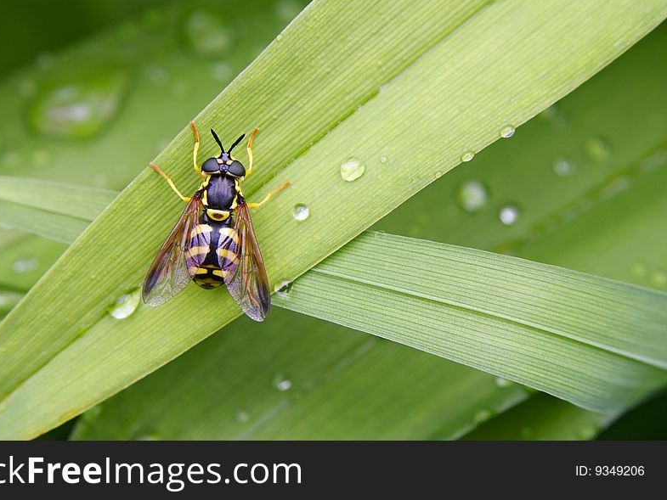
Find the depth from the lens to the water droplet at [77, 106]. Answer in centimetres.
~7.5 centimetres.
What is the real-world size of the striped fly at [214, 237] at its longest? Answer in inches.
~0.5 inches.
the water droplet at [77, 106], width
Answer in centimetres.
~0.6 centimetres.
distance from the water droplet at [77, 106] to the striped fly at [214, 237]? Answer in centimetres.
~2.3 centimetres.
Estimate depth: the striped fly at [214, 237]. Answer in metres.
~0.063 metres.
